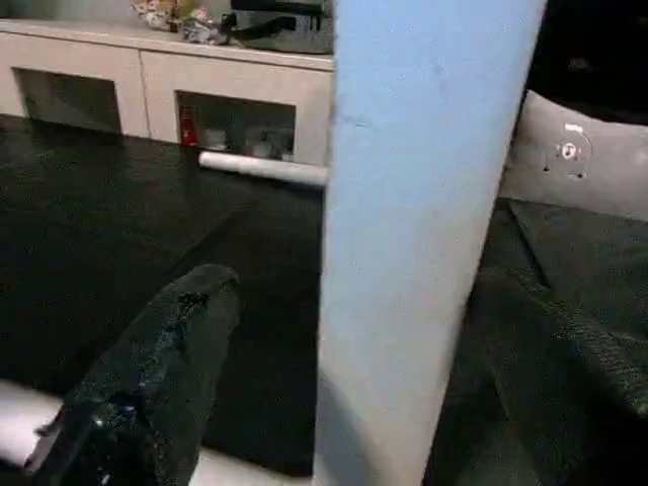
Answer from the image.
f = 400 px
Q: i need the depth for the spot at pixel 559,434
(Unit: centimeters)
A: Roughly 7.1 cm from the viewpoint.
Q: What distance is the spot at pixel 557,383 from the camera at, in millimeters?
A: That's 72 mm.
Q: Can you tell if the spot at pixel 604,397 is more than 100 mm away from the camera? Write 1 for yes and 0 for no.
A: 0
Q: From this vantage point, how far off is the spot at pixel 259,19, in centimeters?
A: 59.0 cm from the camera.
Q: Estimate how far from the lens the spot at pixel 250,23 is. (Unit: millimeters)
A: Around 592 mm.
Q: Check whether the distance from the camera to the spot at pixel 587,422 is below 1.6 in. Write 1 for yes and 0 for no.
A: 0
